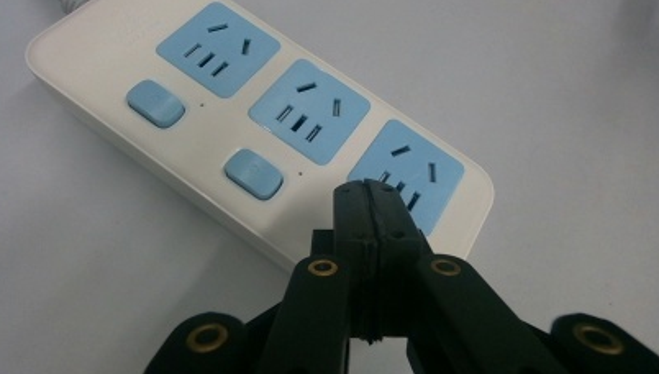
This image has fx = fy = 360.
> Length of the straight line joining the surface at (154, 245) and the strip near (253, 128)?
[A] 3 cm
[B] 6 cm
B
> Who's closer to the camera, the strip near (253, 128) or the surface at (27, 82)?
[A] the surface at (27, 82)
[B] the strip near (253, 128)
B
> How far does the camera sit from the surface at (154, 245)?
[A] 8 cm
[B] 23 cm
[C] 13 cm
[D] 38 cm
C
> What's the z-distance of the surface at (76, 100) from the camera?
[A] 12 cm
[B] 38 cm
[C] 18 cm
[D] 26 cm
A
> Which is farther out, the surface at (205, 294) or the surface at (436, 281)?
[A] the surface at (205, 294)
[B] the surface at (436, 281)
A
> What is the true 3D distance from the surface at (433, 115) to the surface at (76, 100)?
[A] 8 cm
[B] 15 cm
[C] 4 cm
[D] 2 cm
B
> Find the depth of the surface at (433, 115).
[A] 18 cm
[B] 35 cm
A
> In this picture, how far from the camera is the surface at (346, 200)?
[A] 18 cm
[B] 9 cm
B
